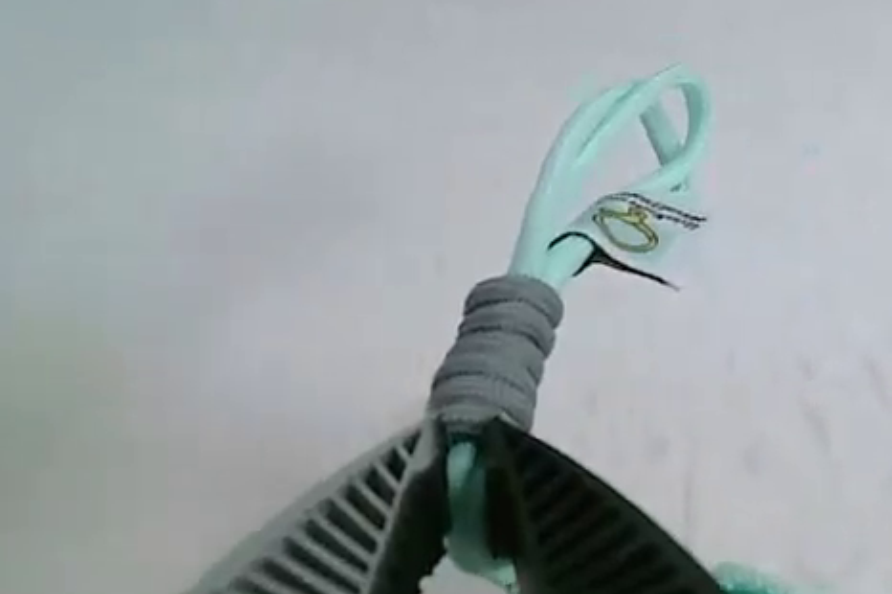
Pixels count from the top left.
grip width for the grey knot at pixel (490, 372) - 0.6 inches
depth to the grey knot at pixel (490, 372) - 5.6 inches
